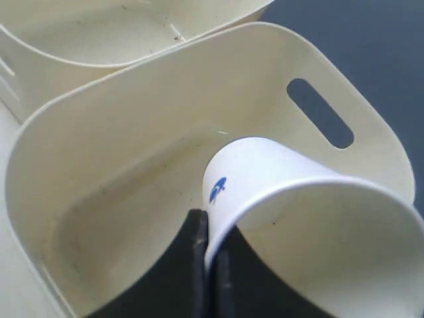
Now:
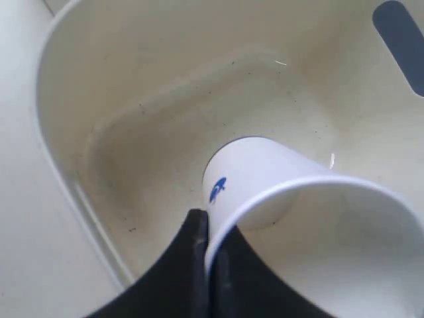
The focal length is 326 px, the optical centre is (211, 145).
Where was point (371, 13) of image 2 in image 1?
[285, 86]
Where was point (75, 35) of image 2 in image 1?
[38, 138]
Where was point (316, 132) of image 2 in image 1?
hidden
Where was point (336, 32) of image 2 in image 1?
[262, 104]
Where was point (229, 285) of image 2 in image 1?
on the gripper
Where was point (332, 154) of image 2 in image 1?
hidden
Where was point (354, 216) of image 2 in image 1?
[284, 255]
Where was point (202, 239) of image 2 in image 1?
on the gripper
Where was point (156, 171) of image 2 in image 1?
[119, 245]
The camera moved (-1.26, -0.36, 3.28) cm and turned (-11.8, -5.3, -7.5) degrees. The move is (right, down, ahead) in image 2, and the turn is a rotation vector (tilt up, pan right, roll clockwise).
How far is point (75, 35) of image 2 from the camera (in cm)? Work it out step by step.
Match in image 1: (38, 138)
Lens distortion: small
Without the rotation = (38, 138) rotated by (11.8, 5.3, 7.5) degrees = (77, 51)
Parallax in y = 51 − 35 = 16 px
Pixels from centre = 51 − 145 = -94 px
Depth = (focal length × move down − pixels from centre × move ahead) / parallax = (326 × (-0.36) − (-94) × 3.28) / 16 = (-117.36 − (-308.32)) / 16 = 190.96 / 16 = 11.9 cm
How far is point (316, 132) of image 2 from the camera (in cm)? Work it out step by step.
Match in image 1: hidden, so can't triangulate
Depth by eye ≈ 30.9 cm
